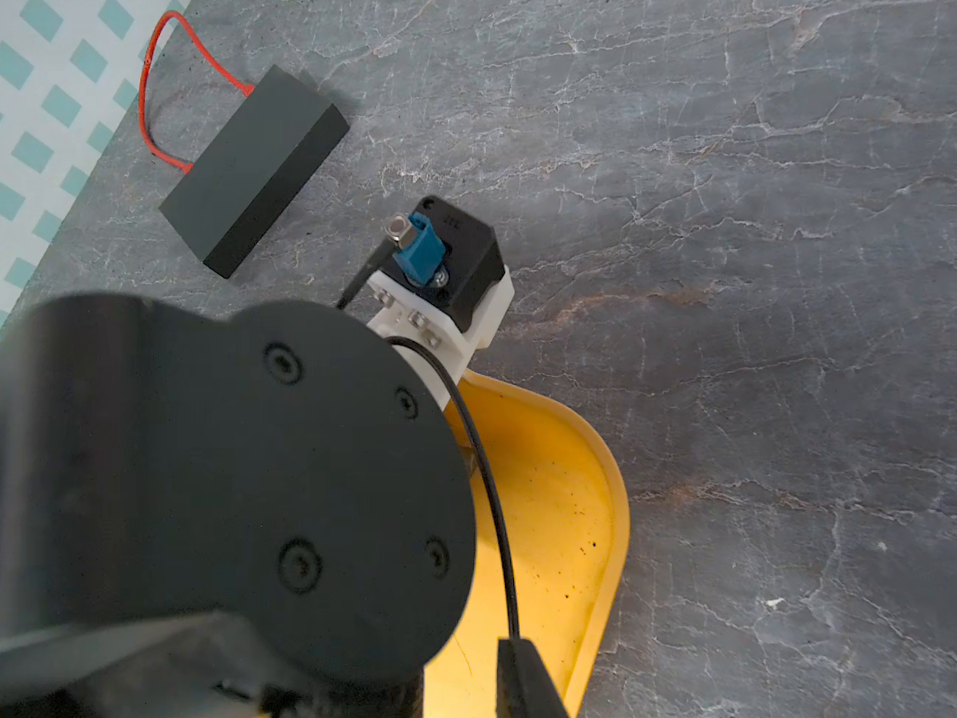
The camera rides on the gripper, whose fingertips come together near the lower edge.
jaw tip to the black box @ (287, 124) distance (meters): 0.431
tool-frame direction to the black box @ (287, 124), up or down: up
